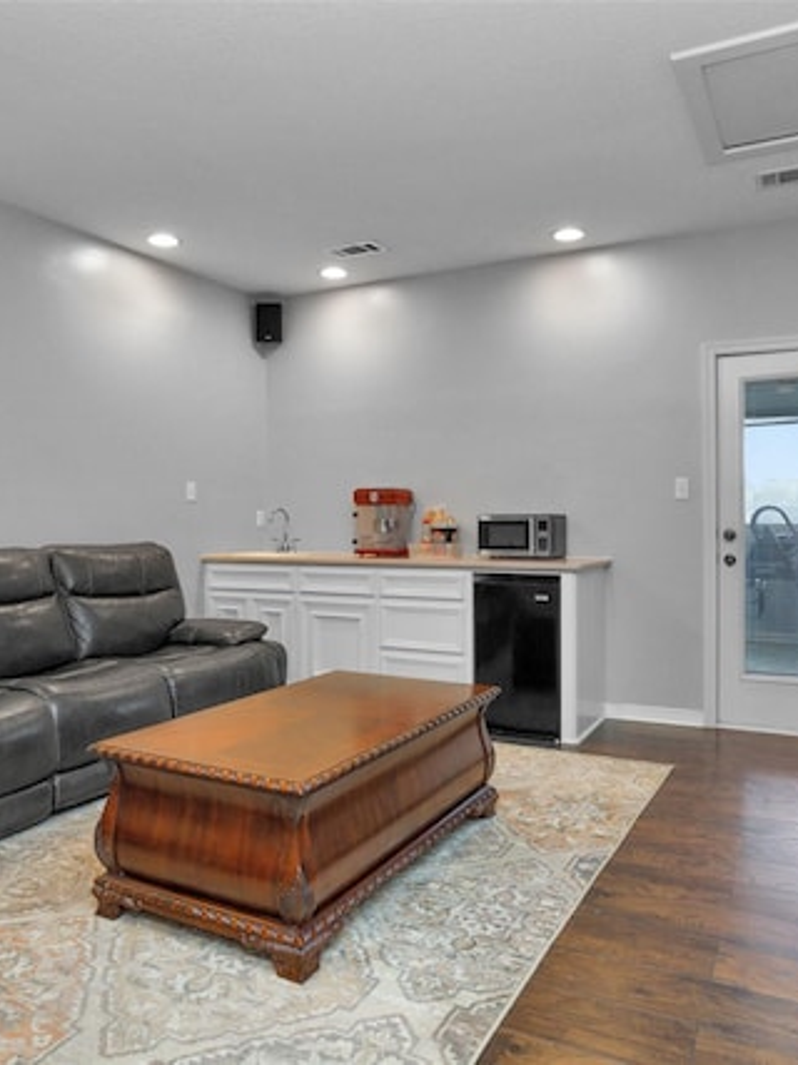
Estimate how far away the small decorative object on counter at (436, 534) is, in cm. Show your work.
Edges: (439, 505), (439, 556)
Physical size ≈ 31.0 cm
Apparent size = 556 - 505 = 51 px
Focal length ≈ 800 px
Distance from the camera = focal length × physical size / apparent size = 800 × 31.0 / 51 = 486.3 cm
